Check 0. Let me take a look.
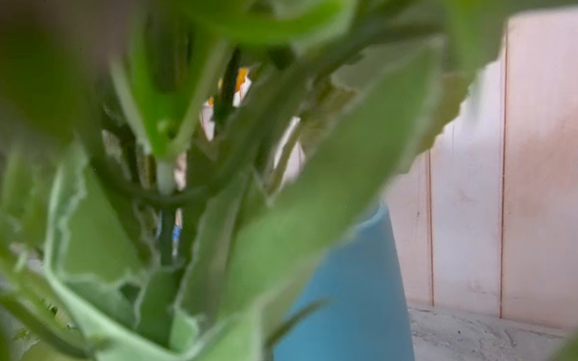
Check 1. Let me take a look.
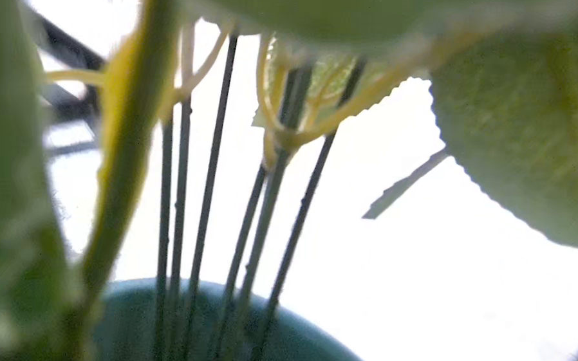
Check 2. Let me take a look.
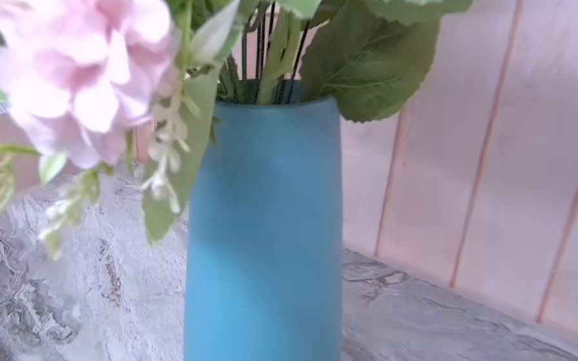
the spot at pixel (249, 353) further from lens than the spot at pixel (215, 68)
yes
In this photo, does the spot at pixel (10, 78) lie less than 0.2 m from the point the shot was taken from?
yes
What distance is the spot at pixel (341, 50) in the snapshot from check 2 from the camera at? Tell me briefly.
Roughly 0.210 m.
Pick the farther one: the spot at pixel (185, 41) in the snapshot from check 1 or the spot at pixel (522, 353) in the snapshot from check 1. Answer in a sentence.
The spot at pixel (522, 353) in the snapshot from check 1 lies farther out.
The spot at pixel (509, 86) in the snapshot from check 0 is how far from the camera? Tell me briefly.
Roughly 0.494 m from the viewpoint.
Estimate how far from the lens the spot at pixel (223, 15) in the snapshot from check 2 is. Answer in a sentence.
It's roughly 0.120 m from the lens.
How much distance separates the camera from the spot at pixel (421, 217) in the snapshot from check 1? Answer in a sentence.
That's 0.563 m.
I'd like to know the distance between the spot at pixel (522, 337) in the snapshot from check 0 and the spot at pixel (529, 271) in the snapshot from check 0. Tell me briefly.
Best guess: 0.069 m.
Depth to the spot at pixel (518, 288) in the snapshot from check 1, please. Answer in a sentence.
The camera is 0.480 m from the spot at pixel (518, 288) in the snapshot from check 1.
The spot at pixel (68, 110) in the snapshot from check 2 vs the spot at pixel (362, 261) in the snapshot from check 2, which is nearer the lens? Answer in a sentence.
The spot at pixel (68, 110) in the snapshot from check 2 is closer.
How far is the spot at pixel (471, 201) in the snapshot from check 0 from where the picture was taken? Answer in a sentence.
Its depth is about 0.540 m.
